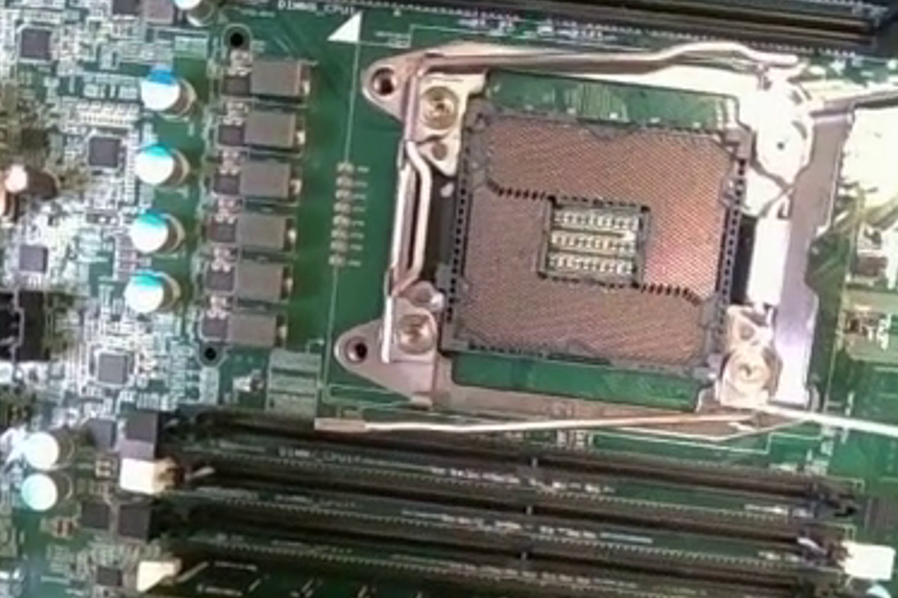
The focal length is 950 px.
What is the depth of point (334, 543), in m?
0.204
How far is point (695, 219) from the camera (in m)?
0.194
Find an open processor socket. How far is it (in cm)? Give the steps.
Position in the image: (577, 250)
Endpoints: (575, 54), (575, 361)
Size in pixels = 361 − 54 = 307 px
True size ≈ 6.3 cm
Depth = focal length × true size / size in pixels = 950 × 6.3 / 307 = 19.5 cm
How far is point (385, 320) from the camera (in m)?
0.199
